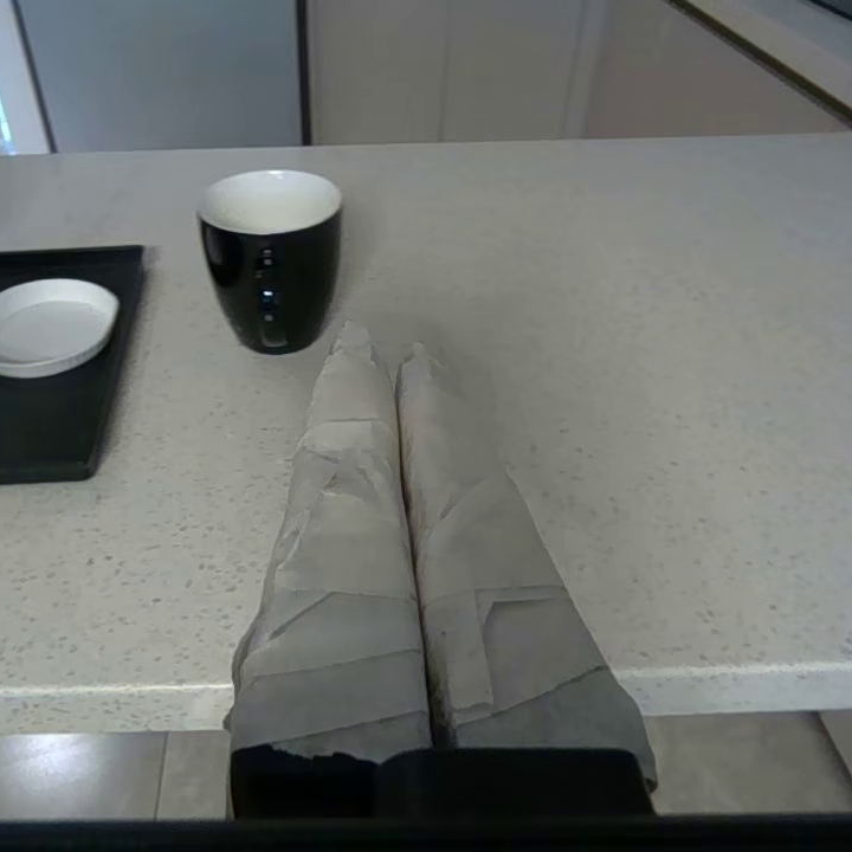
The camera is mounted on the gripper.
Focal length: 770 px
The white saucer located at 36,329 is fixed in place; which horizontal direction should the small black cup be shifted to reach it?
Left
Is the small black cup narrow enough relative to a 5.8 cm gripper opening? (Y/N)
N
